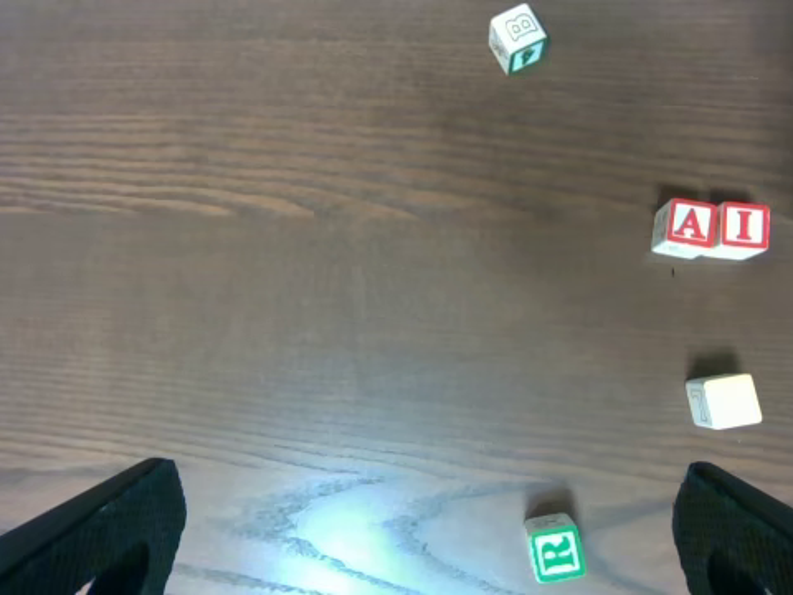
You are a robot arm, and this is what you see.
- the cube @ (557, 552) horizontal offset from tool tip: 80 mm to the right
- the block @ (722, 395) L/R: right
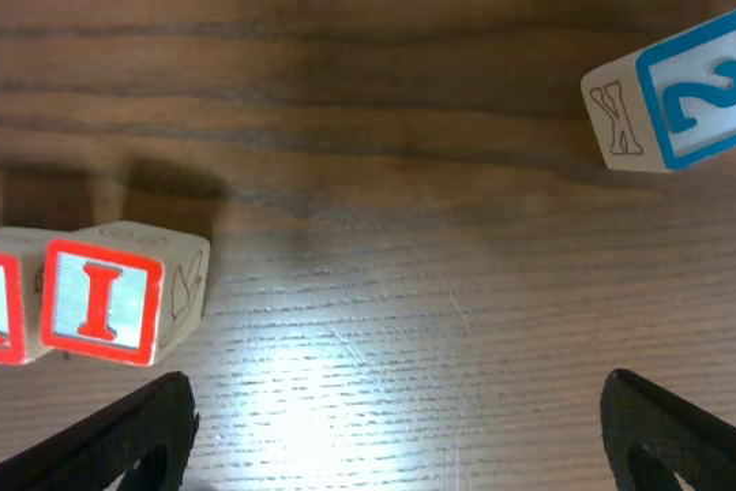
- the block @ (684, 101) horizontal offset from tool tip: 69 mm to the right
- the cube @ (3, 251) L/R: left
